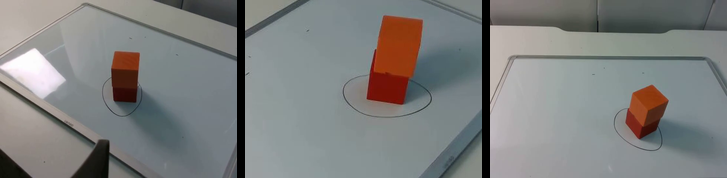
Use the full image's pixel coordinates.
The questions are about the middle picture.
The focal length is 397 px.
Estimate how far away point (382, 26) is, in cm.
48.1
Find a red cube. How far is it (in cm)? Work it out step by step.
Position in the image: (386, 87)
Edge pixels: (370, 74), (408, 81)
Size in the image = √((408 − 370)² + (81 − 74)²) = 39 px
Real size ≈ 4.9 cm
Distance from the camera = focal length × real size ÷ size in the image = 397 × 4.9 ÷ 39 = 49.9 cm
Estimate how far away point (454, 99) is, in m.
0.543
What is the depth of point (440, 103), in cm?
53.7
